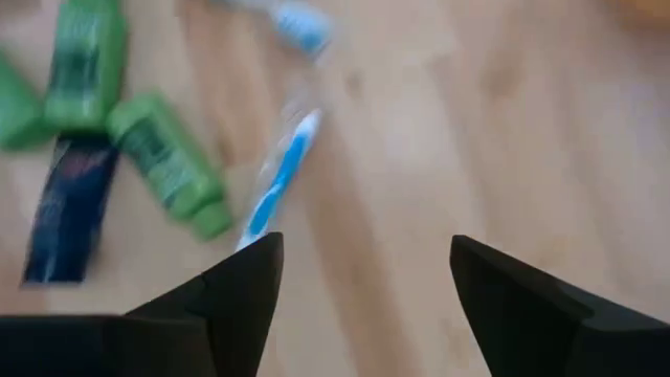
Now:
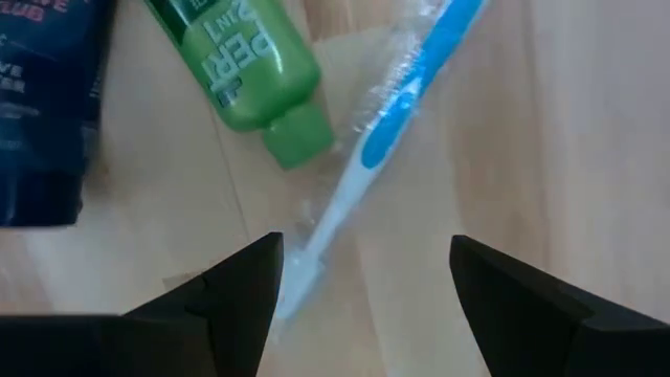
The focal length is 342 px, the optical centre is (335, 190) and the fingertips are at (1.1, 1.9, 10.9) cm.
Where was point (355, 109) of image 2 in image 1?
[246, 208]
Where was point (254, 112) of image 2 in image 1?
[186, 209]
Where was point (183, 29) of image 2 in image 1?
[148, 171]
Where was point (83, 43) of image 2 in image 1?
[96, 186]
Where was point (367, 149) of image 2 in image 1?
[250, 226]
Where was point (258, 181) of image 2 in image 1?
[194, 252]
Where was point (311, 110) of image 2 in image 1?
[216, 206]
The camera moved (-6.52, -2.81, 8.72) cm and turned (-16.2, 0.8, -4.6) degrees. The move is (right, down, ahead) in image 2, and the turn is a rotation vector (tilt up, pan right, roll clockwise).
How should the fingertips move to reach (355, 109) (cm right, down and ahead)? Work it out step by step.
Match in image 1: (246, 208)
Lens distortion: small
Without the rotation = (246, 208) rotated by (16.2, -0.8, 4.6) degrees = (241, 102)
Parallax in x = 241 − 355 = -114 px
Pixels from centre = 241 − 335 = -94 px
Depth = (focal length × move right − pixels from centre × move ahead) ÷ parallax = (342 × (-6.52) − (-94) × 8.72) ÷ (-114) = (-2229.84 − (-819.68)) ÷ (-114) = -1410.16 ÷ (-114) = 12.4 cm
Right of the camera = (x − centre x) × depth ÷ focal length = (355 − 335) × 12.4 ÷ 342 = 0.7 cm
Down from the camera = (y − centre y) × depth ÷ focal length = (109 − 190) × 12.4 ÷ 342 = -2.9 cm
From the fingertips = (right, down, depth) − fingertips = (0.7, -2.9, 12.4) − (1.1, 1.9, 10.9) = (-0.4, -4.8, 1.5) cm
Between the fingers? no
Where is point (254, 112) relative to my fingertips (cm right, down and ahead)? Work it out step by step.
Match in image 1: (186, 209)
Lens distortion: small
Without the rotation = (186, 209) rotated by (16.2, -0.8, 4.6) degrees = (179, 98)
Parallax in x = 179 − 254 = -75 px
Pixels from centre = 179 − 335 = -156 px
Depth = (focal length × move right − pixels from centre × move ahead) ÷ parallax = (342 × (-6.52) − (-156) × 8.72) ÷ (-75) = (-2229.84 − (-1360.32)) ÷ (-75) = -869.52 ÷ (-75) = 11.6 cm
Right of the camera = (x − centre x) × depth ÷ focal length = (254 − 335) × 11.6 ÷ 342 = -2.7 cm
Down from the camera = (y − centre y) × depth ÷ focal length = (112 − 190) × 11.6 ÷ 342 = -2.6 cm
From the fingertips = (right, down, depth) − fingertips = (-2.7, -2.6, 11.6) − (1.1, 1.9, 10.9) = (-3.8, -4.5, 0.7) cm
Between the fingers? no
